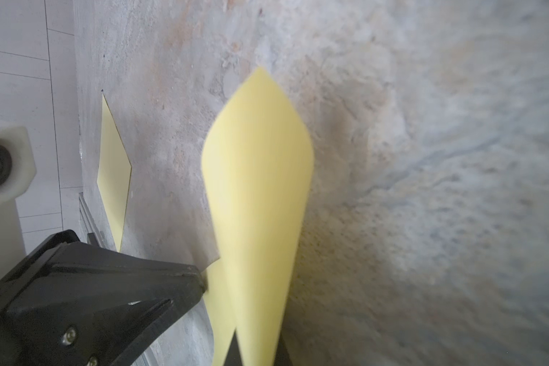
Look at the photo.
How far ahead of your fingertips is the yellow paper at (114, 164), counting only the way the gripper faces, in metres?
0.215 metres
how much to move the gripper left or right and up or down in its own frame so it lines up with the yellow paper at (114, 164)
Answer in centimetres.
17.6 centimetres left and 3.3 centimetres down
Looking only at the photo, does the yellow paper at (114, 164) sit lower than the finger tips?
no
